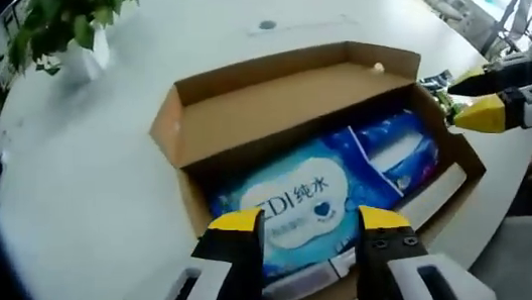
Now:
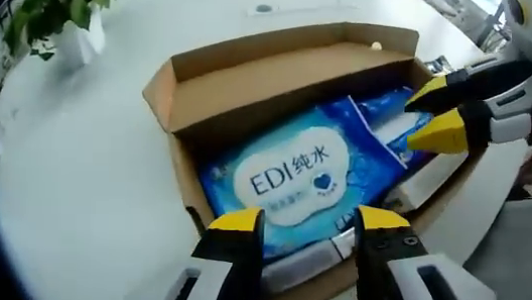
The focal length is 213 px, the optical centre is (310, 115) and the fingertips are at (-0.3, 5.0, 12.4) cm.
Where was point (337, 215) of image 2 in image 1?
[335, 240]
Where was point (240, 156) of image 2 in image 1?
[244, 185]
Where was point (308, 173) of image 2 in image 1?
[308, 201]
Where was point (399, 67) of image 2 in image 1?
[400, 92]
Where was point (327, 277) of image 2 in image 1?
[326, 294]
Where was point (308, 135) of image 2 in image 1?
[309, 166]
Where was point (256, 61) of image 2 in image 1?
[259, 84]
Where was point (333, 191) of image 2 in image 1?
[331, 217]
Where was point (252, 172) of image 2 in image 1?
[256, 200]
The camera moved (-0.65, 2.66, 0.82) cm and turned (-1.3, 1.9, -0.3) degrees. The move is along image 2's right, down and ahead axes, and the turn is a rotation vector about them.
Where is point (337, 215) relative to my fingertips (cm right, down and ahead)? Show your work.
In image 1: (335, 240)
Lens distortion: too large to triangulate
Estimated depth: about 17.7 cm
Right of the camera: about 2.4 cm
Down from the camera: about 9.1 cm
From the fingertips = (right, down, depth) - fingertips = (2.4, 9.1, 17.7) - (-0.3, 5.0, 12.4) = (2.7, 4.1, 5.3) cm
If I closed now, would that point be between the fingertips? no
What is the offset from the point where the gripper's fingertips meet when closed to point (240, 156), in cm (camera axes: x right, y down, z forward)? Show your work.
In image 1: (244, 185)
Lens distortion: too large to triangulate
Estimated depth: about 18.9 cm
Right of the camera: about -6.6 cm
Down from the camera: about 3.8 cm
From the fingertips = (right, down, depth) - fingertips = (-6.6, 3.8, 18.9) - (-0.3, 5.0, 12.4) = (-6.3, -1.2, 6.5) cm
If I closed now, would that point be between the fingertips? no
